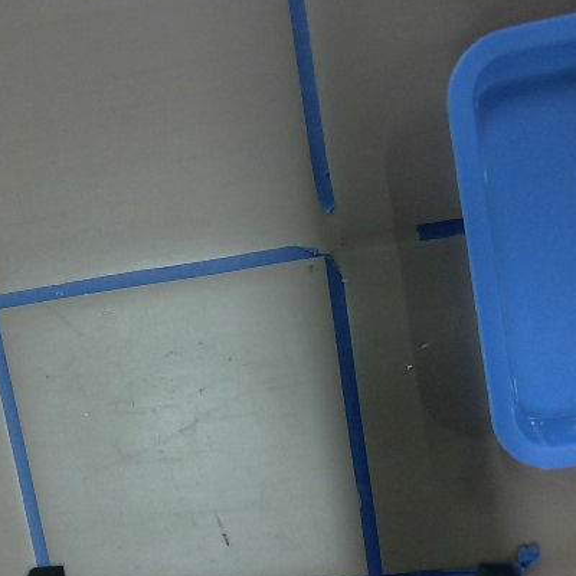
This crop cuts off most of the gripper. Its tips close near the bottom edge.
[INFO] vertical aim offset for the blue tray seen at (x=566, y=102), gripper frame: 0.169 meters up.
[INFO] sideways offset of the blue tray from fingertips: 0.197 meters to the right.
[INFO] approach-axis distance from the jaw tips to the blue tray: 0.272 meters.
